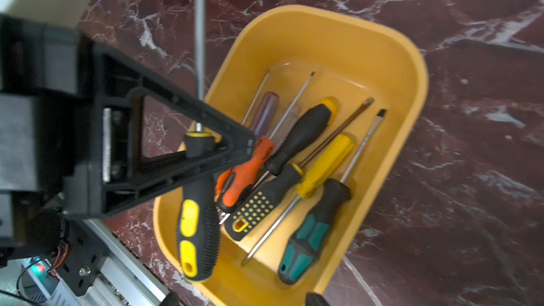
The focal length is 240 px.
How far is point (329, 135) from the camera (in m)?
0.241
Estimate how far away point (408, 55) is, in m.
0.174
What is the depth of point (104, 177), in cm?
9.5
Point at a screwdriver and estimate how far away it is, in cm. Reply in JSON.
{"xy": [341, 147], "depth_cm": 22.2}
